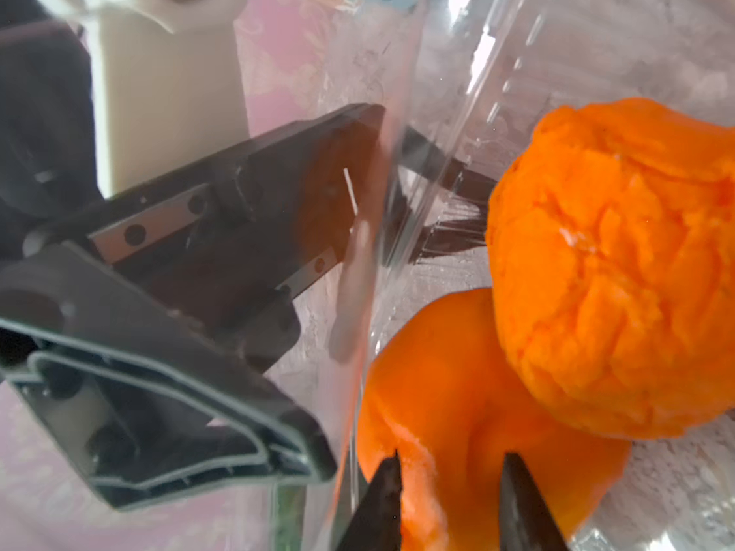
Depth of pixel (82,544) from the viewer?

Along the camera's viewing axis, pixel (82,544) is 74.1 centimetres out.

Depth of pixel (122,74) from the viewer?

Along the camera's viewing axis, pixel (122,74) is 12.9 centimetres out.

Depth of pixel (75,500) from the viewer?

Along the camera's viewing axis, pixel (75,500) is 72.4 centimetres out.

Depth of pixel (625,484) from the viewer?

Along the camera's viewing axis, pixel (625,484) is 12.6 centimetres out.

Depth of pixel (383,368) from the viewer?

Along the camera's viewing axis, pixel (383,368) is 10.9 centimetres out.

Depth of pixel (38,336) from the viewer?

Along the camera's viewing axis, pixel (38,336) is 10.7 centimetres out.

